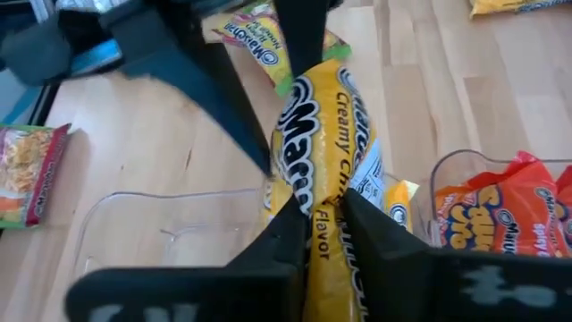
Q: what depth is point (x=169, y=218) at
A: Point (x=169, y=218) is at a depth of 32.7 cm.
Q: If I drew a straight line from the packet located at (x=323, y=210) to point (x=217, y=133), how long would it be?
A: The packet located at (x=323, y=210) and point (x=217, y=133) sit about 29.2 cm from each other.
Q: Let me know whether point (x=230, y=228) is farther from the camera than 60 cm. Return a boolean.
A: False
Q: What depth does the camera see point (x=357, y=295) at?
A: Along the camera's viewing axis, point (x=357, y=295) is 7.2 cm out.
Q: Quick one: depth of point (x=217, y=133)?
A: The estimated depth of point (x=217, y=133) from the camera is 35.9 cm.
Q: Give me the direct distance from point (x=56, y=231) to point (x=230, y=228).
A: In the real scene, point (x=56, y=231) and point (x=230, y=228) are separated by 21.4 cm, point to point.
